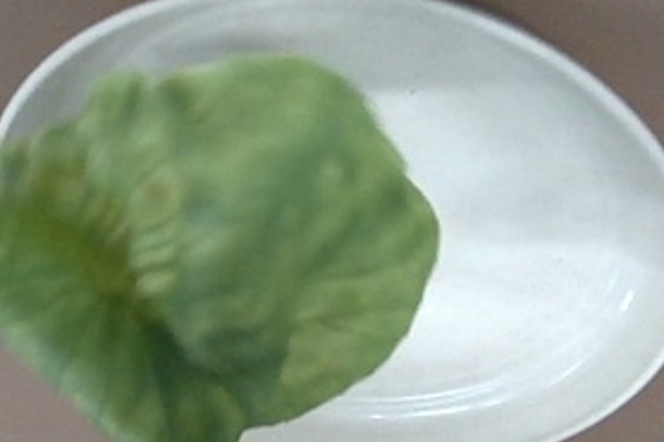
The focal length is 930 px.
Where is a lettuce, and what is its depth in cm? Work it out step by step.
Pixel: (185, 264)
Edges: (41, 373), (356, 91)
Size in pixels = √((356 - 41)² + (373 - 91)²) = 423 px
Actual size ≈ 6.9 cm
Distance = focal length · actual size / size in pixels = 930 · 6.9 / 423 = 15.2 cm
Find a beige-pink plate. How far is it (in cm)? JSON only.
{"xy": [567, 232], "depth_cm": 26.0}
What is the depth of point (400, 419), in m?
0.322
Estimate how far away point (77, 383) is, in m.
0.138
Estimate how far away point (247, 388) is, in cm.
15.0
